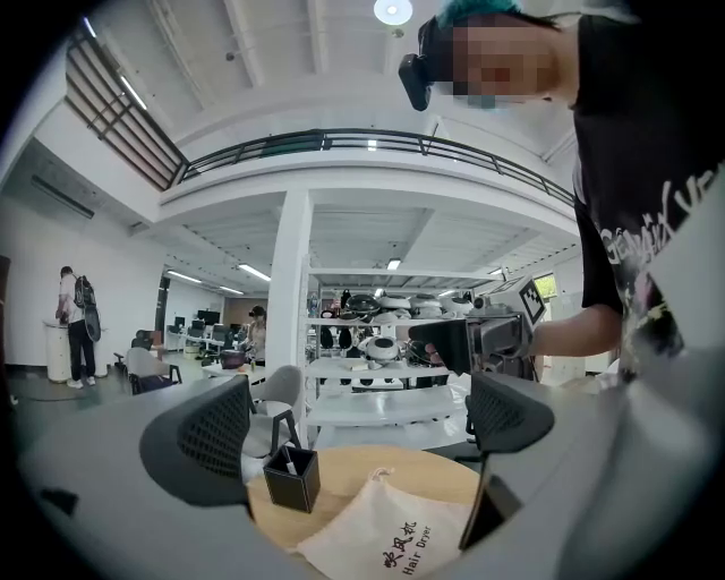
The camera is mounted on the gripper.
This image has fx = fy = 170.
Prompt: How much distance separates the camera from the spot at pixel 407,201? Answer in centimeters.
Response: 161 cm

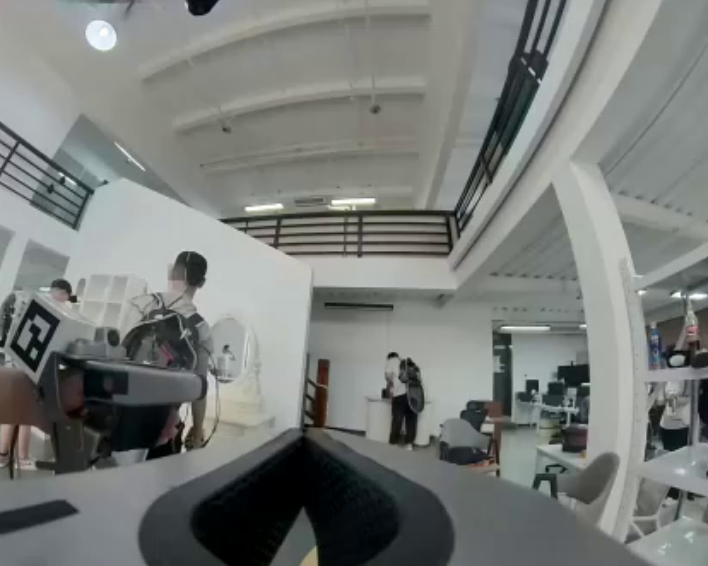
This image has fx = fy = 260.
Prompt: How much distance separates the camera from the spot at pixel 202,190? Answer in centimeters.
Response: 615 cm

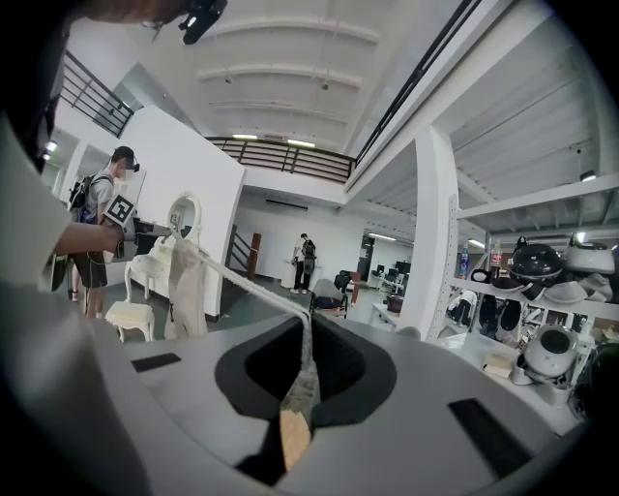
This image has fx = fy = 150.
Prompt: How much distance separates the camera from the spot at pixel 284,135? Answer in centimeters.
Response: 558 cm

